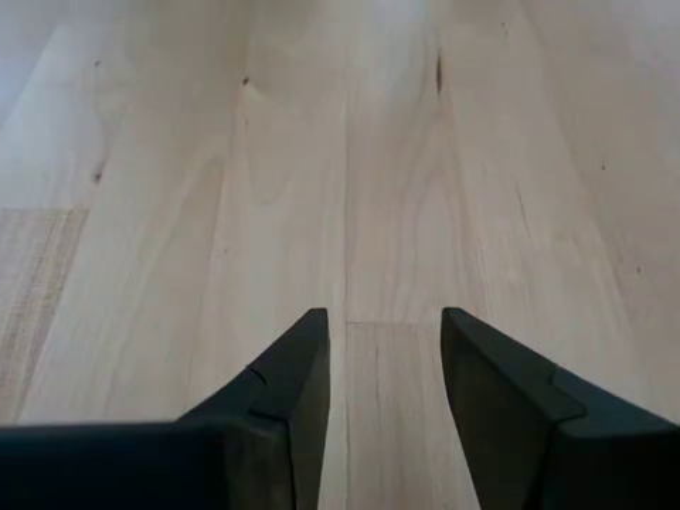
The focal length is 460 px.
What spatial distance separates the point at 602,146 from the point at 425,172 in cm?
7.8

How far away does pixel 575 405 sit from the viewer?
2.48 inches

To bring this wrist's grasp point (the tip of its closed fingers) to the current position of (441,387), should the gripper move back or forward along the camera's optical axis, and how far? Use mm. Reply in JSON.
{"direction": "forward", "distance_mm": 32}

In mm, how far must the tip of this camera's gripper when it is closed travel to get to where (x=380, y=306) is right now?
45

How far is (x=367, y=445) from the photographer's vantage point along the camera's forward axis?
0.132m

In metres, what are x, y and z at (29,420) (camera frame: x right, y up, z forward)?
(-0.090, -0.048, 0.133)

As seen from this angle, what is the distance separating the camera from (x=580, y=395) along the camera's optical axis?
2.58 inches

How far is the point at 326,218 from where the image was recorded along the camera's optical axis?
171 mm

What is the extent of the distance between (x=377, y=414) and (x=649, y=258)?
0.114 m

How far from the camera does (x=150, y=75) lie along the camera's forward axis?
21.0 centimetres

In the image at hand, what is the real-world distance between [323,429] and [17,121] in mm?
192

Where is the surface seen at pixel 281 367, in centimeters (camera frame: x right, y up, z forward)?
(-1.0, -1.8, 7.5)

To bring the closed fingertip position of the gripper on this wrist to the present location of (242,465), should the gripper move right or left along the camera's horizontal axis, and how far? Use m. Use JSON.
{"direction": "left", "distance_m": 0.019}

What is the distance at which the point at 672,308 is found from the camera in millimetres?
156

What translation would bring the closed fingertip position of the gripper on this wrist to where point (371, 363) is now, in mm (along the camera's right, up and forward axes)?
(0, -15, 35)

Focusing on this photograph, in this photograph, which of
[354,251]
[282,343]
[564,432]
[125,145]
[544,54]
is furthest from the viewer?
[544,54]

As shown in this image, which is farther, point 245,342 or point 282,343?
point 245,342

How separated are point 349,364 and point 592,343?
79 millimetres

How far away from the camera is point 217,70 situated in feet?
0.697

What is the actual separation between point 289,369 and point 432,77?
17.8 centimetres

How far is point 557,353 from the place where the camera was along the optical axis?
0.147 m

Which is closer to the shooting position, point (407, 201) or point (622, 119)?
point (407, 201)

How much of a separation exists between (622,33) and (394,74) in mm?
123

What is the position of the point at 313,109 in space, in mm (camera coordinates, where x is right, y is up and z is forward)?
(-11, 63, 200)

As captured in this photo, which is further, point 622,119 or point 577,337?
point 622,119

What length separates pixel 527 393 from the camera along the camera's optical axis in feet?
0.219

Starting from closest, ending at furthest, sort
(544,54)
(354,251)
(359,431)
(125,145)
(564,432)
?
1. (564,432)
2. (359,431)
3. (354,251)
4. (125,145)
5. (544,54)
